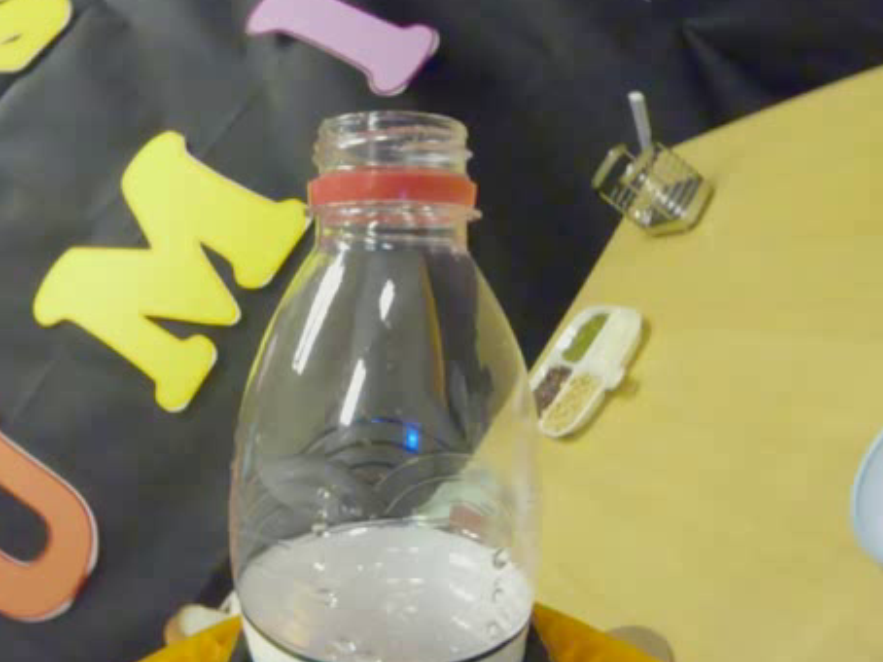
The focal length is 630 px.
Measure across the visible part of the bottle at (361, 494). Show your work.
Physical span ≈ 5.4 cm
Opposite edges: (230, 496), (533, 492)
Span in the image = √((533 - 230)² + (496 - 492)²) = 303 px
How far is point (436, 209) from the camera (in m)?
0.11
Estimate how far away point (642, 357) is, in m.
0.58
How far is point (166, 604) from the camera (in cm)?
75.2
